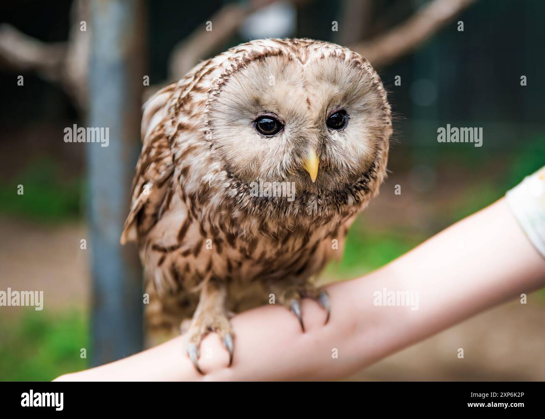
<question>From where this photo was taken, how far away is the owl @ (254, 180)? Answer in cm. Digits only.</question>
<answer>63.6</answer>
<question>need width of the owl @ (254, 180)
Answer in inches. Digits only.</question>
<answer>7.3</answer>
